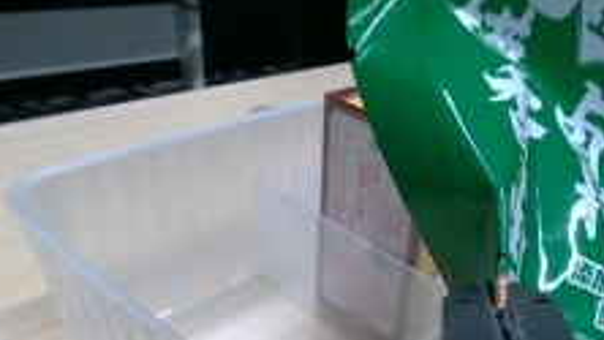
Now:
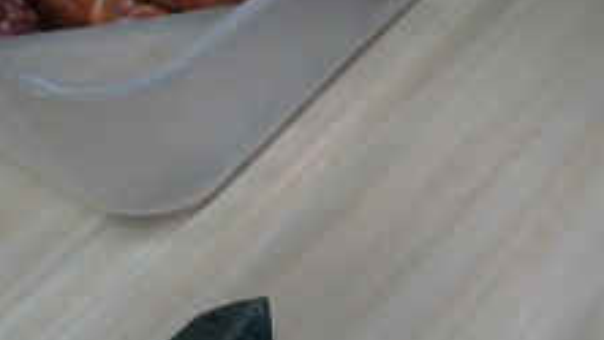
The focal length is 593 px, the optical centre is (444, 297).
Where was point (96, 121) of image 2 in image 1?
out of view
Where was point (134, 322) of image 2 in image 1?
out of view
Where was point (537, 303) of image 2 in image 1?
out of view
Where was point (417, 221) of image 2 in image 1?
out of view
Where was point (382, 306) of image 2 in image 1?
out of view
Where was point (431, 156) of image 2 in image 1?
out of view
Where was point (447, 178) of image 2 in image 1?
out of view
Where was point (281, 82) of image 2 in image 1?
out of view
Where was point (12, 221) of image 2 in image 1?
out of view
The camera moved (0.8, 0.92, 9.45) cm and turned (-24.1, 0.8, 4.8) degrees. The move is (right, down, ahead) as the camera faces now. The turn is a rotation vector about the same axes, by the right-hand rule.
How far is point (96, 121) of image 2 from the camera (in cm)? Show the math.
Same point in image 1: out of view, so can't triangulate
Depth by eye ≈ 11.2 cm
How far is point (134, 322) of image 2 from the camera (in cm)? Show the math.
Same point in image 1: out of view, so can't triangulate
Depth by eye ≈ 14.0 cm
